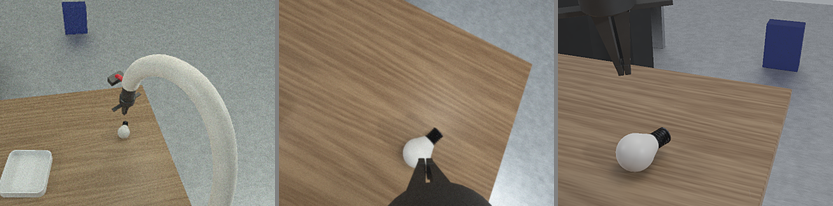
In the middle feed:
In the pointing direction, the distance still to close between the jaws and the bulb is 10 centimeters.
